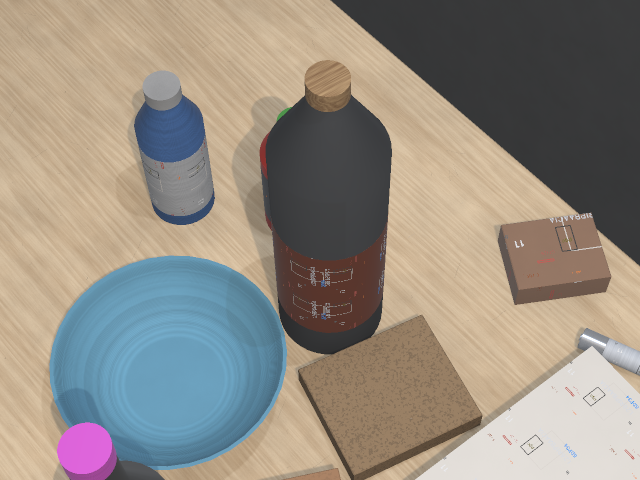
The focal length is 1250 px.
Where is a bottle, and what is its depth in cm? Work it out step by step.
Pixel: (174, 151)
Opposite edges: (140, 154), (206, 141)
Size in the image = √((206 − 140)² + (154 − 141)²) = 67 px
Physical size ≈ 5.5 cm
Distance from the camera = focal length × physical size ÷ size in the image = 1250 × 5.5 ÷ 67 = 102.6 cm
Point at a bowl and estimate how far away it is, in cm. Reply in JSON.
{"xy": [170, 360], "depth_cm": 104.0}
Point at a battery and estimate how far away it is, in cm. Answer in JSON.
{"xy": [611, 350], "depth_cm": 102.5}
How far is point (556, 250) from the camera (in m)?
1.063
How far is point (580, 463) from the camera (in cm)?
96.3
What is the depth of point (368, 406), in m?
0.997
